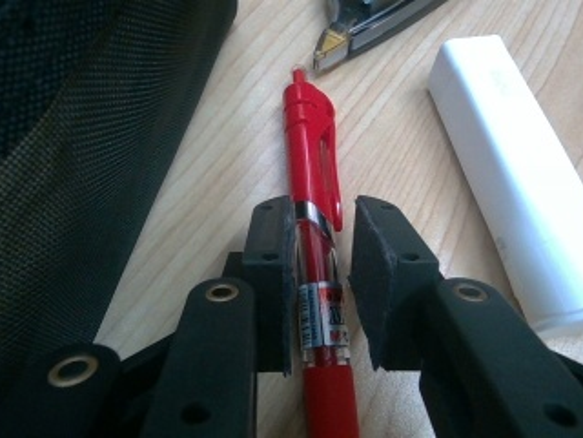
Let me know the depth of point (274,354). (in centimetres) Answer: Approximately 7.7 centimetres
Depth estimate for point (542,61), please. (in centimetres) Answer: Approximately 14.7 centimetres
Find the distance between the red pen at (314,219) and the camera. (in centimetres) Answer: Approximately 9.6 centimetres
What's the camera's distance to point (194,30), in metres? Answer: Approximately 0.105 metres
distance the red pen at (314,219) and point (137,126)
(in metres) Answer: Approximately 0.045 metres
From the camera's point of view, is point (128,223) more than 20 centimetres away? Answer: No
